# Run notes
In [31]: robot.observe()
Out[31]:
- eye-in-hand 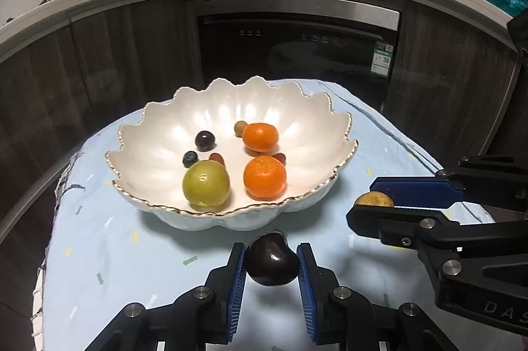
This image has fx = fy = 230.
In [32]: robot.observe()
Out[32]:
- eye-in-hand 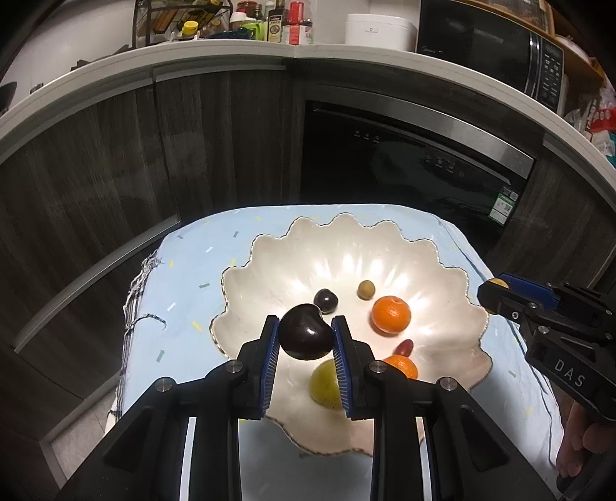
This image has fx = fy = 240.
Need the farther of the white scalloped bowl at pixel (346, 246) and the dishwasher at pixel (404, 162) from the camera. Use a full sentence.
As for the white scalloped bowl at pixel (346, 246) and the dishwasher at pixel (404, 162), the farther away is the dishwasher.
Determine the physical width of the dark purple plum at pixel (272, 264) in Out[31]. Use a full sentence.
The width across the dark purple plum at pixel (272, 264) in Out[31] works out to 1.0 in.
